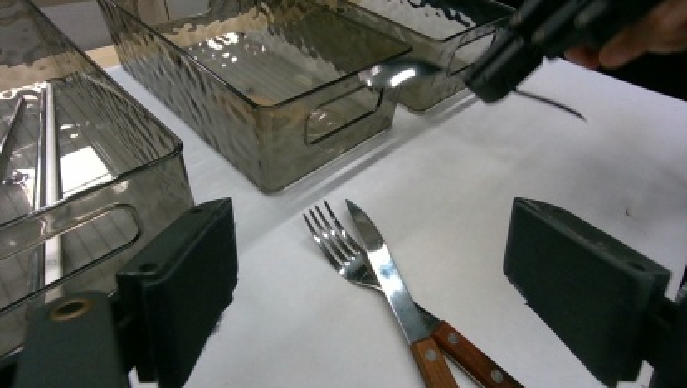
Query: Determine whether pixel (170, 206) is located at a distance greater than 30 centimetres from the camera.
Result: no
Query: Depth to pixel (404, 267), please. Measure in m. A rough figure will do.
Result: 0.24 metres
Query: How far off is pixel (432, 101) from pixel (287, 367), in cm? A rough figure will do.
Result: 28 centimetres
